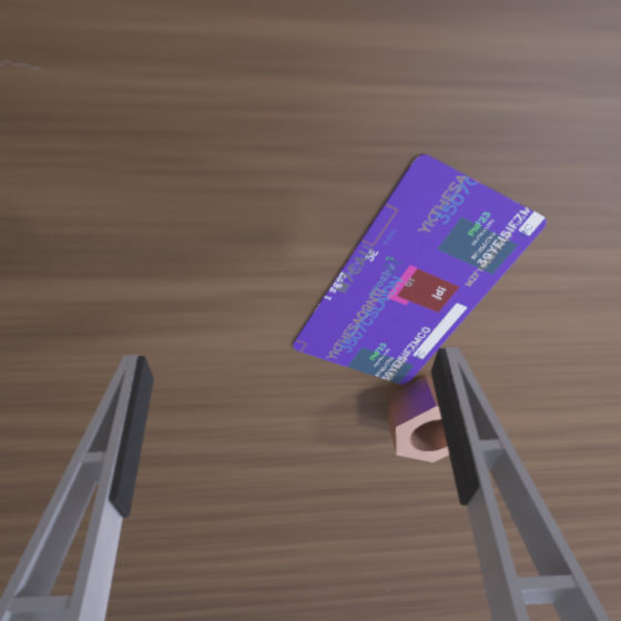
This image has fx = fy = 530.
**Question:** In this picture, how far from the camera is the nut near column 411, row 414? Answer in inches.
**Answer:** about 8.3 inches

**Question:** the depth at the card near column 418, row 272? Answer in inches.
**Answer:** about 7.2 inches

**Question:** The spot at pixel column 387, row 20 closer than the spot at pixel column 9, row 271? Reply YES or NO.
**Answer:** YES

**Question:** I'm trying to figure out if the spot at pixel column 546, row 452 or the spot at pixel column 467, row 169 is closer to the camera. Which?
**Answer:** the spot at pixel column 467, row 169

**Question:** How far away does the spot at pixel column 363, row 190 sit from the point where this was shot? Answer in inches.
**Answer:** about 6.4 inches

